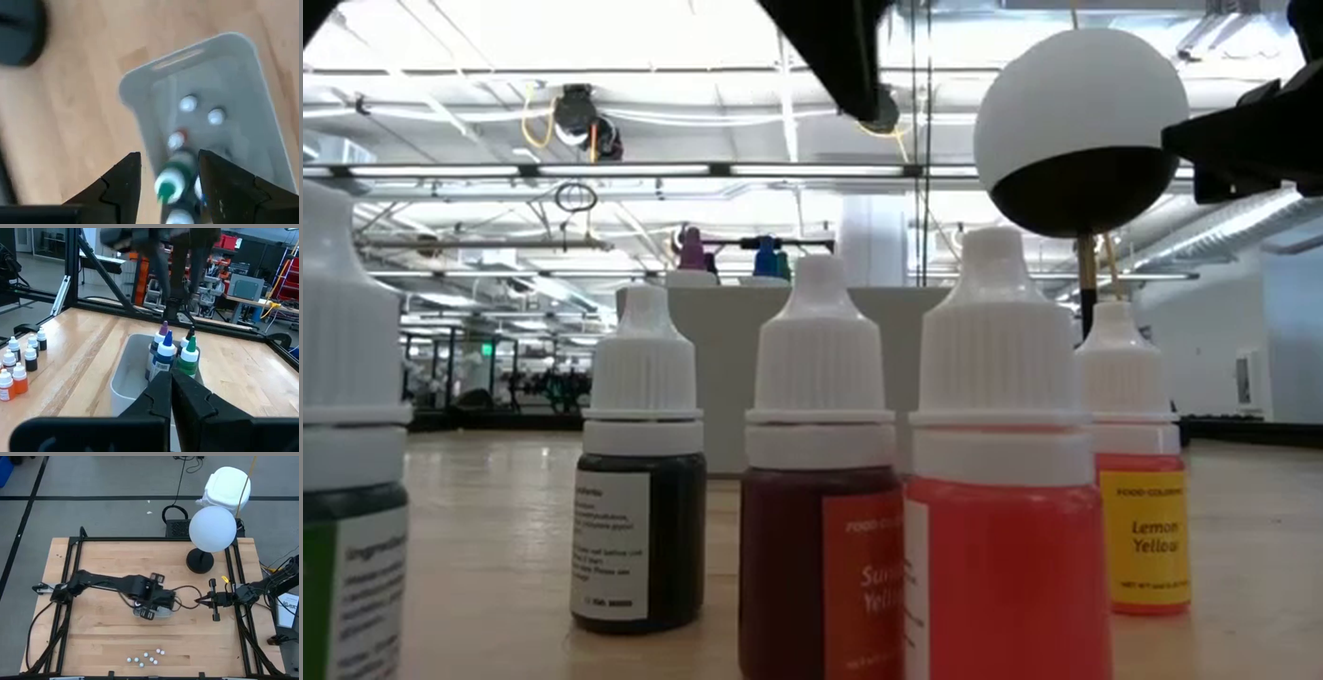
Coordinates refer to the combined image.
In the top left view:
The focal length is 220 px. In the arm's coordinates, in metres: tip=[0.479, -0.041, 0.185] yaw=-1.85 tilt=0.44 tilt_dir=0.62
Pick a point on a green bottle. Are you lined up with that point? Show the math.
Green bottle: pixel (167, 185)
Where the gripper would land: (205, 123)
Offset right in the image ≈ -0.023 m
Offset up in the image ≈ -0.050 m
Image right, in the arm's axes = (cos(yaw), sin(yaw)) = (cos(-1.85), sin(-1.85)) = (-0.276, -0.961)
Image up, in the arm's axes = (-sin(yaw), cos(yaw)) = (0.961, -0.276)
Move = offset right × image right + offset up × image up = -0.023 × (-0.276, -0.961) + (-0.050) × (0.961, -0.276) = (-0.042, 0.036) m
Target = tip + move = (0.479, -0.041) + (-0.042, 0.036) = (0.437, -0.005) m
Distance to move = √((-0.042)² + 0.036²) = 0.055 m
Lined up (within 0.02 m)? 0.055 ≥ 0.02, so no
